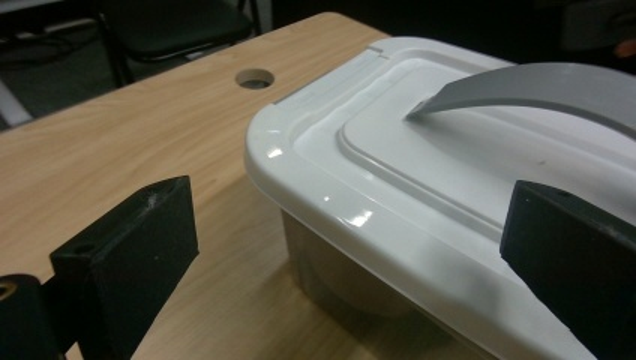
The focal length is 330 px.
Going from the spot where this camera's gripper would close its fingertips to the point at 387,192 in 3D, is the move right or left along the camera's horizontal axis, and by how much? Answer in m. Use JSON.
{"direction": "right", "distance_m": 0.019}

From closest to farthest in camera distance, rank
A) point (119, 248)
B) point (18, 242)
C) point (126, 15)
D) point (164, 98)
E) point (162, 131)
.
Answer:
point (119, 248) → point (18, 242) → point (162, 131) → point (164, 98) → point (126, 15)

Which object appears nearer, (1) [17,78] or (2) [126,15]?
(2) [126,15]

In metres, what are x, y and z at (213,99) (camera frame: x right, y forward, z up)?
(-0.122, 0.380, 0.094)

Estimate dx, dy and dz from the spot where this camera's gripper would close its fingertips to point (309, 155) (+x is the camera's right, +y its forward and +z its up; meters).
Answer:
(-0.013, 0.034, 0.019)

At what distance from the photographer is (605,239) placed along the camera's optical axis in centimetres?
6.3

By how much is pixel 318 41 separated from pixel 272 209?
1.063 ft

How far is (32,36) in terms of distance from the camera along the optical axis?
1618mm

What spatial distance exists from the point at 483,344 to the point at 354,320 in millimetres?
135

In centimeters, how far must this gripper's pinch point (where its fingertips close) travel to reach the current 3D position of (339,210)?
1.1

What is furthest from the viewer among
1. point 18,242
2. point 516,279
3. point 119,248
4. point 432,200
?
point 18,242

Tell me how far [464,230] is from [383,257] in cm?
3.3

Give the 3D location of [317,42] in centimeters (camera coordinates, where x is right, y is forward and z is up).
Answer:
(-0.1, 49.4, 20.9)

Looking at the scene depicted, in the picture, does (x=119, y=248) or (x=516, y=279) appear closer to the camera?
(x=119, y=248)

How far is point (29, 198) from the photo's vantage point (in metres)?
0.271

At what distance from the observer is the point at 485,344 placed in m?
0.103

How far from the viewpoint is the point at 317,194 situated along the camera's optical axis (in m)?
0.128

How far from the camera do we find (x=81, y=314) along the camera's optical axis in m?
0.057

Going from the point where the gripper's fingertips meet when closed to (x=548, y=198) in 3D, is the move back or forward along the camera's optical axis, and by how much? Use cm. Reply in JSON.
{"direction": "back", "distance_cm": 3.9}

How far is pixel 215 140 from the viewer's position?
0.336 meters

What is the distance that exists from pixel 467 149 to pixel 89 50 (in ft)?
6.522

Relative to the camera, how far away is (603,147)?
6.46 inches

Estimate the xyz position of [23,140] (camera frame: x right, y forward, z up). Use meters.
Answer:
(-0.287, 0.314, 0.039)

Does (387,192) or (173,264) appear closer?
(173,264)

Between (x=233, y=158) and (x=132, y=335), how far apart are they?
265 mm

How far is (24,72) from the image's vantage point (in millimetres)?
1440

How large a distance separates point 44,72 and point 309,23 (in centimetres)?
153.7
